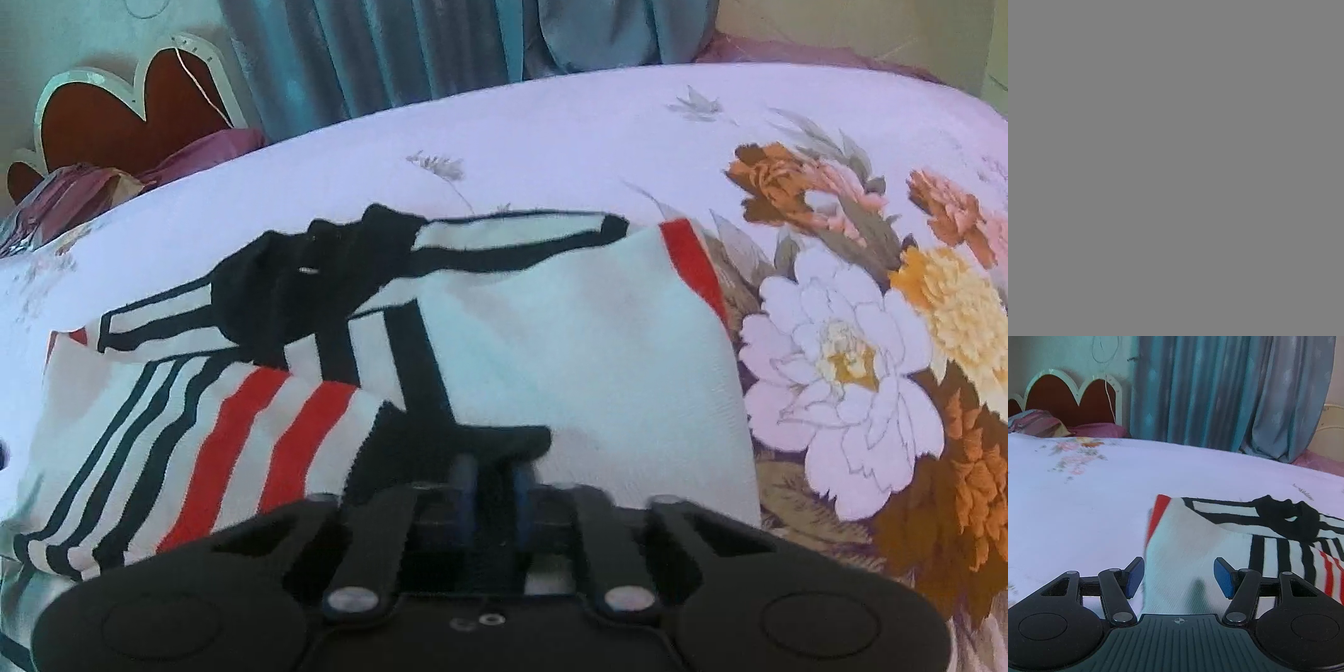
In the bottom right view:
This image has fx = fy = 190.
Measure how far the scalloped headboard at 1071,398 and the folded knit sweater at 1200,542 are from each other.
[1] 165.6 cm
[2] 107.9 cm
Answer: 1
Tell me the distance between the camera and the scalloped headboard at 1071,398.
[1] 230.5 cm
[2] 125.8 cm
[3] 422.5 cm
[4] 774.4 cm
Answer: 2
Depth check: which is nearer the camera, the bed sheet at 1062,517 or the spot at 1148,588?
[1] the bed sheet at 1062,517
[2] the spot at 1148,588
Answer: 2
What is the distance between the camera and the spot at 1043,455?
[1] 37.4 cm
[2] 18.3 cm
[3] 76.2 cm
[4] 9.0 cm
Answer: 1
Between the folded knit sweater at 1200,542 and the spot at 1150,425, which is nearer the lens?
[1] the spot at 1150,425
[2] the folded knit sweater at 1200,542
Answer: 2
